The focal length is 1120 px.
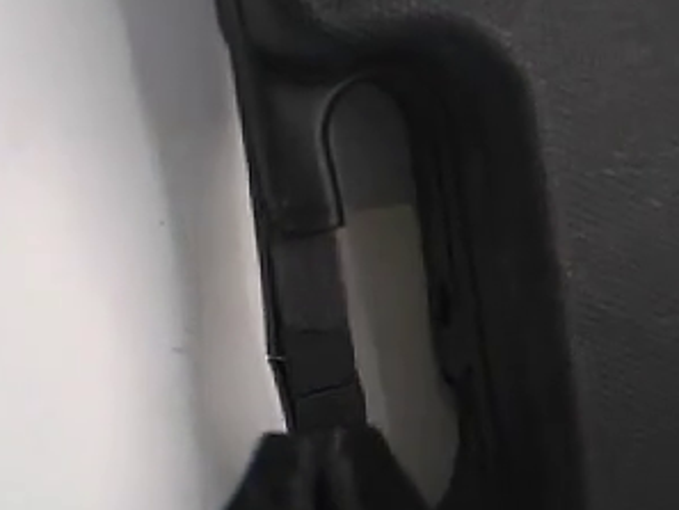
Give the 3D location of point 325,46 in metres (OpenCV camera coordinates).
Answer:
(-0.003, -0.038, 0.208)

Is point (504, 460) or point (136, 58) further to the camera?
point (136, 58)

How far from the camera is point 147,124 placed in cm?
25.7

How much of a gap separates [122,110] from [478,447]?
0.110 meters

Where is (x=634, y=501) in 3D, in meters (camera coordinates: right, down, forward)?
(0.057, 0.048, 0.220)

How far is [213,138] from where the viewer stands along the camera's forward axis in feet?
0.855

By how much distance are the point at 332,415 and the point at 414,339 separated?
48 millimetres

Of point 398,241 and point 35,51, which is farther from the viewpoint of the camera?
point 398,241

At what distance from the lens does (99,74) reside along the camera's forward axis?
0.254 meters

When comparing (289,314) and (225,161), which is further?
(225,161)

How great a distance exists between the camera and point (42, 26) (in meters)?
0.250

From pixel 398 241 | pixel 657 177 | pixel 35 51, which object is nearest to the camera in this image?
pixel 657 177

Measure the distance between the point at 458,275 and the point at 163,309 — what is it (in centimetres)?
6.9

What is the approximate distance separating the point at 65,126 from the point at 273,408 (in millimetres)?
81

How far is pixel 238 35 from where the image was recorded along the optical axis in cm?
21.8

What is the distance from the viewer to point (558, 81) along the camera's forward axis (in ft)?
0.710

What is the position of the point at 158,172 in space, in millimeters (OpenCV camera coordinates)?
(-42, -19, 258)

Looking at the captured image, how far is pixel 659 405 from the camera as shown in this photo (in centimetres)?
22.0

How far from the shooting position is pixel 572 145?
0.710ft

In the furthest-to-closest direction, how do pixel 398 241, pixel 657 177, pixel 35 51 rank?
pixel 398 241
pixel 35 51
pixel 657 177

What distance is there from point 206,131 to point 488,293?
3.03 inches

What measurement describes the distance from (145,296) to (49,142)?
41 millimetres

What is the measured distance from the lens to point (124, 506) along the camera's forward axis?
0.259 metres
